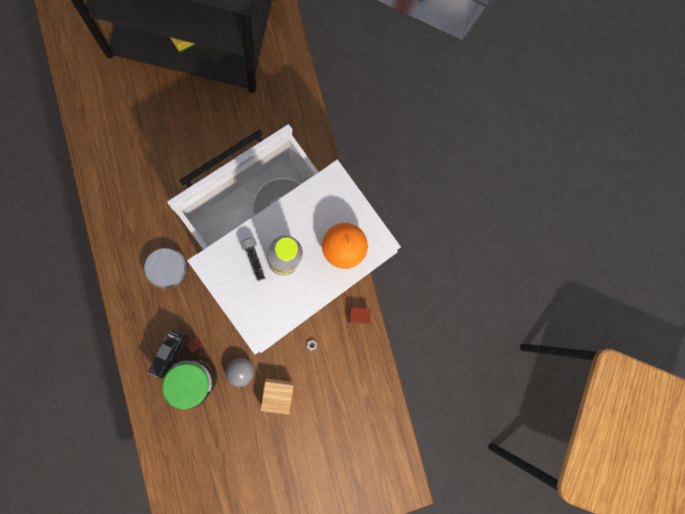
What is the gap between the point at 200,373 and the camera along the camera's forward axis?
88.2 cm

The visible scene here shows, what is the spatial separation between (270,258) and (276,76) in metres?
0.596

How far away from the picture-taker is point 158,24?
0.931 m

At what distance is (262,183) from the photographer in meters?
0.929

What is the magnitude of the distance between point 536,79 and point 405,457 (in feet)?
5.295

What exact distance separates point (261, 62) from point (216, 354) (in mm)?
658

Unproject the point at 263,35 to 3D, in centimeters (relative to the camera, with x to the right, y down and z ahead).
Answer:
(-17.9, -50.3, 111.2)

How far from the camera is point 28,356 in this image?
158.0 cm

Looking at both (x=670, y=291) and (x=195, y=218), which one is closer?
(x=195, y=218)

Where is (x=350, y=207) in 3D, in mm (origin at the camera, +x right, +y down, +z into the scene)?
(13, -84, 821)

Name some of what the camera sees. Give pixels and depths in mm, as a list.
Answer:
- can (165,268): 993 mm
- bottle (284,255): 650 mm
- box (167,353): 940 mm
- bolt (253,257): 768 mm

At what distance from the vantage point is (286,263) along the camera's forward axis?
676mm

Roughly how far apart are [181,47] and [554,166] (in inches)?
58.72

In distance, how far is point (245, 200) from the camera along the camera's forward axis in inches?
36.23

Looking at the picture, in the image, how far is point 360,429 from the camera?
1047mm

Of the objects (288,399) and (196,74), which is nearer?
(288,399)

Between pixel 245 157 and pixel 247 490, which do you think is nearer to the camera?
pixel 245 157

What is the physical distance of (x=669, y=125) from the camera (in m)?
2.048
